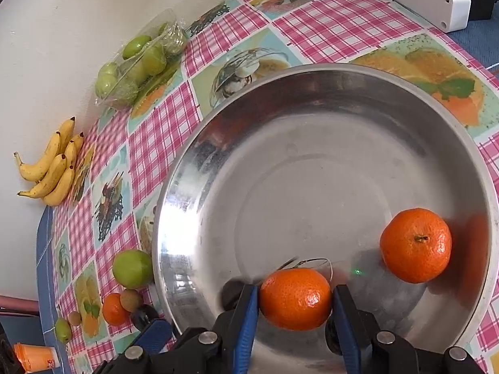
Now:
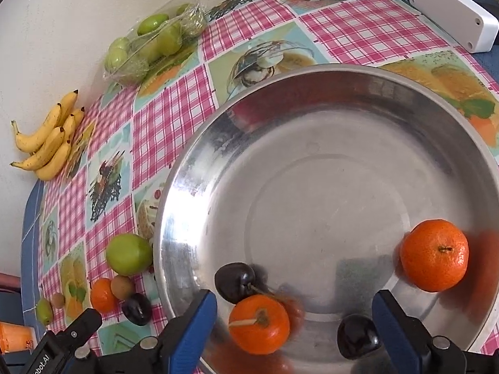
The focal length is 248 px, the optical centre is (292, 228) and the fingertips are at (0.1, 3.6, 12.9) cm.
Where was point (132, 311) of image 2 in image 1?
[144, 321]
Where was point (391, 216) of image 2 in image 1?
[373, 210]
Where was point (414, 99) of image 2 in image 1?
[384, 89]
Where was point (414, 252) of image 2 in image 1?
[390, 244]
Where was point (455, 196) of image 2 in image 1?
[436, 183]
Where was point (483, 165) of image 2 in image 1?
[459, 146]
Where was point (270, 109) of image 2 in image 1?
[248, 117]
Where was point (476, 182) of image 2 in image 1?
[455, 165]
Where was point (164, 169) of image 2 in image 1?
[159, 185]
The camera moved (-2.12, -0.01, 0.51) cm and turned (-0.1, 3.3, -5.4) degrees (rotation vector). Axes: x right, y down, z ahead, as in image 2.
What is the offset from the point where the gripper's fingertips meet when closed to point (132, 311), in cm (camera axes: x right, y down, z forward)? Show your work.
Same point in image 1: (144, 321)
Lens distortion: too large to triangulate
Estimated depth ≈ 17.8 cm
Right of the camera ≈ -14.3 cm
Down from the camera ≈ 7.4 cm
Offset = (right, down, depth) − fingertips = (-14.3, 7.4, 17.8) − (0.1, 3.6, 12.9) = (-14.4, 3.8, 4.9) cm
Would the fingertips close on that exact spot? no
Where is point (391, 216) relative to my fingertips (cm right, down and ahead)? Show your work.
Same point in image 1: (373, 210)
Lens distortion: too large to triangulate
Estimated depth ≈ 15.4 cm
Right of the camera ≈ 6.6 cm
Down from the camera ≈ -0.8 cm
Offset = (right, down, depth) − fingertips = (6.6, -0.8, 15.4) − (0.1, 3.6, 12.9) = (6.5, -4.4, 2.5) cm
Would the fingertips close on that exact spot? no
